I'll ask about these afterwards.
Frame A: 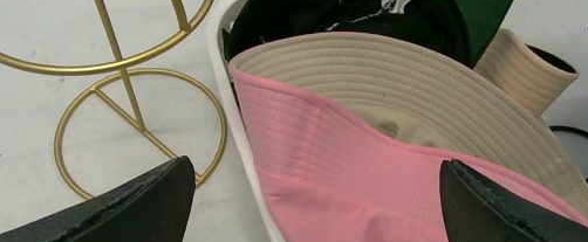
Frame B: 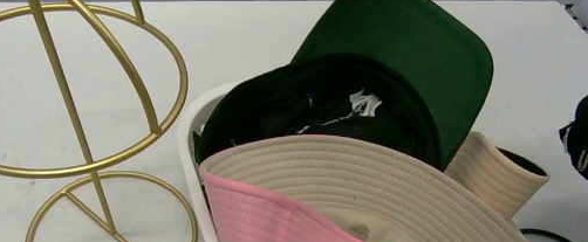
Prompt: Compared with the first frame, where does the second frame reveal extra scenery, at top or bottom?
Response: top

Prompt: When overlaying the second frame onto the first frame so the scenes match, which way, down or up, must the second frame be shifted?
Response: up

